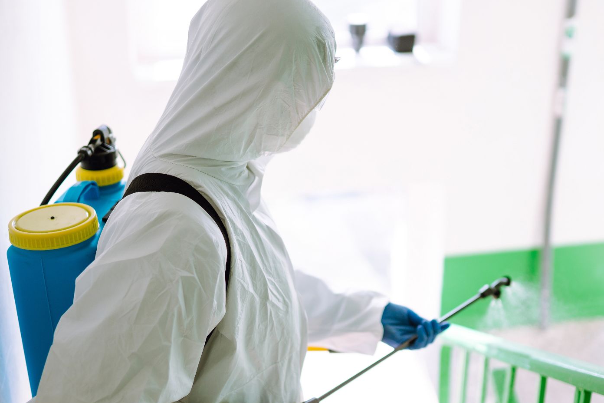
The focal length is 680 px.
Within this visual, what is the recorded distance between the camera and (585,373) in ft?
4.29

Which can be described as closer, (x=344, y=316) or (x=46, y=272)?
(x=46, y=272)

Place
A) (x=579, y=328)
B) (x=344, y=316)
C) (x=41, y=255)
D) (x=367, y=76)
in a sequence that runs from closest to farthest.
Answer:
(x=41, y=255) < (x=344, y=316) < (x=367, y=76) < (x=579, y=328)

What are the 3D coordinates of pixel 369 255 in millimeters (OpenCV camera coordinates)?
(367, 294, 3691)

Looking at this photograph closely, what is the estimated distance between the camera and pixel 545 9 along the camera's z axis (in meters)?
3.04

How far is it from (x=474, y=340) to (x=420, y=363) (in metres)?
1.85

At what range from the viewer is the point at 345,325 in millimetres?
1636

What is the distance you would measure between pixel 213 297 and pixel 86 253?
0.24 m

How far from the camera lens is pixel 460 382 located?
3645mm

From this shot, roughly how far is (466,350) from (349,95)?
1.42 m

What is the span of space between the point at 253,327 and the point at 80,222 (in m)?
0.34

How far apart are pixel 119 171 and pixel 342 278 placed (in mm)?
2382

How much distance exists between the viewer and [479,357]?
3.56m

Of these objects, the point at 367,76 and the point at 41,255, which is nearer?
the point at 41,255

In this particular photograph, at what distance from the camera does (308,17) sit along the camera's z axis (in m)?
1.12

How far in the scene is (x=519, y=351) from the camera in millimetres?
1558

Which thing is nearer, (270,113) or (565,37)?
(270,113)

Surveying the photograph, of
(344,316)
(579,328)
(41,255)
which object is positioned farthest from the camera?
(579,328)

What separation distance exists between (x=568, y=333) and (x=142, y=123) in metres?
2.45

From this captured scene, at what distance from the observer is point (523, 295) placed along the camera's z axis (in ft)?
11.9

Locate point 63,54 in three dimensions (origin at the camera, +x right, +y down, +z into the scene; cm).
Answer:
(-86, -53, 246)

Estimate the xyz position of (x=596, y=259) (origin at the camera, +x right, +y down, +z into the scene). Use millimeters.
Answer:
(1556, 304, 3559)

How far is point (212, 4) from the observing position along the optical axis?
1.18 meters
